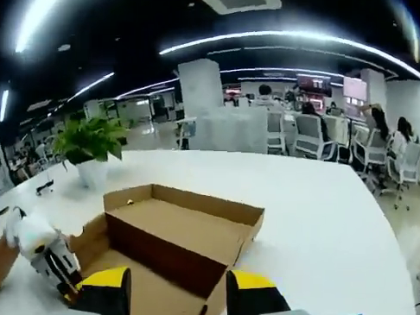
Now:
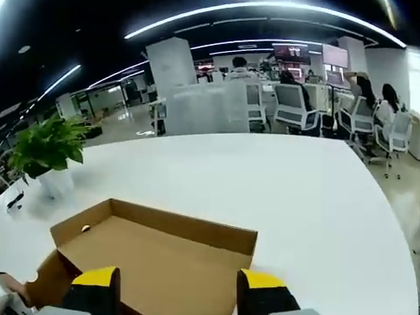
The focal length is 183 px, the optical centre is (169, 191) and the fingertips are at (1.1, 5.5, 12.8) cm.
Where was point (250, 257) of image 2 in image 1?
[254, 229]
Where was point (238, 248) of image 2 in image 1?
[245, 221]
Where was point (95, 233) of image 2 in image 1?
[137, 207]
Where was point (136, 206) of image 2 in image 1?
[173, 190]
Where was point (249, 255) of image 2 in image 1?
[253, 227]
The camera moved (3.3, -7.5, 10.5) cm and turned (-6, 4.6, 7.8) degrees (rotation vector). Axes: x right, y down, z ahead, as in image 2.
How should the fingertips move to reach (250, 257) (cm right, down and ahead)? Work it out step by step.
In image 1: (254, 229)
Lens distortion: too large to triangulate
Depth: about 22.4 cm
Right of the camera: about 11.2 cm
Down from the camera: about 9.2 cm
Offset = (right, down, depth) - fingertips = (11.2, 9.2, 22.4) - (1.1, 5.5, 12.8) = (10.1, 3.7, 9.6) cm
Between the fingers? no
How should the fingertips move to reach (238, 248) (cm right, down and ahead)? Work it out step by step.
In image 1: (245, 221)
Lens distortion: small
With the camera's turn undone = (245, 221) rotated by (6, -4.6, -7.8) degrees = (230, 192)
Disparity in y = 192 - 248 = -56 px
Pixels from centre = 192 - 191 = 1 px
Depth = (focal length * move down - pixels from centre * move ahead) / disparity = (183 * (-7.5) - 1 * 10.5) / (-56) = (-1372.5 - 10.5) / (-56) = -1383 / (-56) = 24.7 cm
Right of the camera: about 10.1 cm
Down from the camera: about 8.5 cm
Offset = (right, down, depth) - fingertips = (10.1, 8.5, 24.7) - (1.1, 5.5, 12.8) = (9.0, 3.0, 11.9) cm
Between the fingers? no
